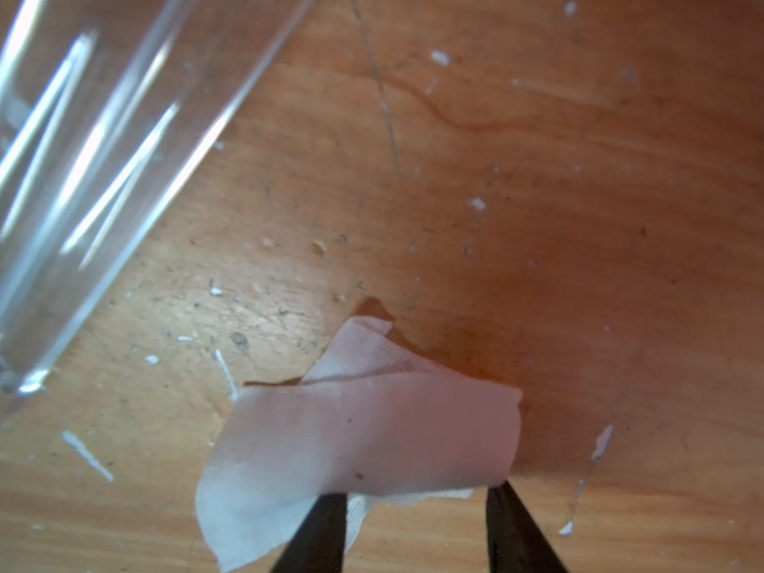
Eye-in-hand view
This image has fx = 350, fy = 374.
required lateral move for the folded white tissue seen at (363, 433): Left
